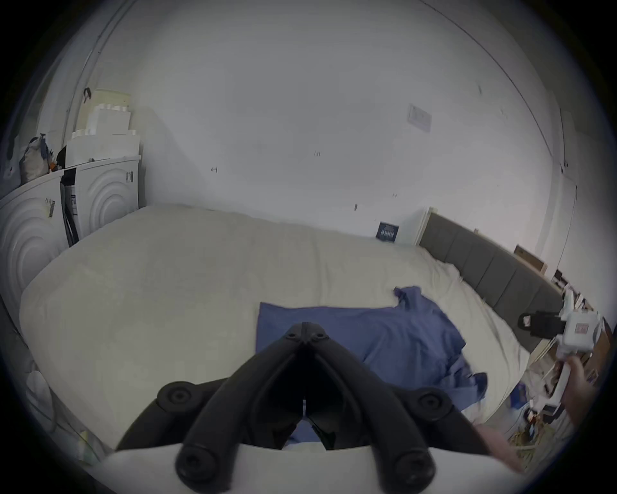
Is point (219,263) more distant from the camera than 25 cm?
Yes.
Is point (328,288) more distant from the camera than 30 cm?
Yes.
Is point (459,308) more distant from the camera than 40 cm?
Yes.
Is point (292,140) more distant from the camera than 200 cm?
No.
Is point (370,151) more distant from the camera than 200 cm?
No.
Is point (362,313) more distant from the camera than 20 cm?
Yes.
